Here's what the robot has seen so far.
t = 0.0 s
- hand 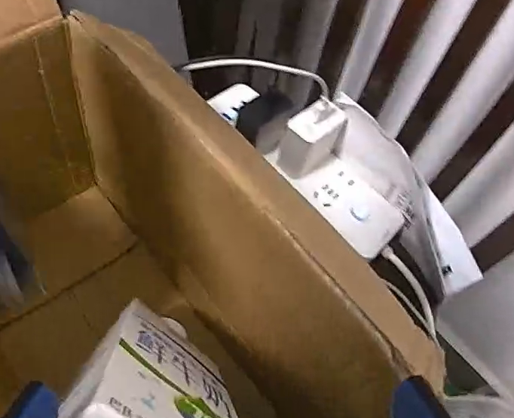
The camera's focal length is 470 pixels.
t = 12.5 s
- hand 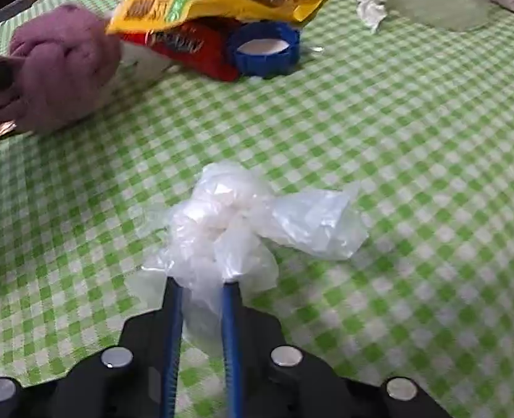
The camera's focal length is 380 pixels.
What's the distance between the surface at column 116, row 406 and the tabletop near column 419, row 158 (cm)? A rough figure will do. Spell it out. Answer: Eighteen centimetres
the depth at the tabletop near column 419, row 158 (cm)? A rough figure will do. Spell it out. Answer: Nineteen centimetres
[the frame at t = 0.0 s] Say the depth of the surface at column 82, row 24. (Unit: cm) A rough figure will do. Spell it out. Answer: Twenty-six centimetres
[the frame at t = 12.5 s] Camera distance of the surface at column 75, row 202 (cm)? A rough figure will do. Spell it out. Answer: Twenty centimetres
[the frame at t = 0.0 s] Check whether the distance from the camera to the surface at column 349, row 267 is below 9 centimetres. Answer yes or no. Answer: No
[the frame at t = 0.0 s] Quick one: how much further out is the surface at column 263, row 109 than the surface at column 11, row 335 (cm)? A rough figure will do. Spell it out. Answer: Nine centimetres
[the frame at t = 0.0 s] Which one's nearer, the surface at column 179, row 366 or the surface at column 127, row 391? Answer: The surface at column 127, row 391
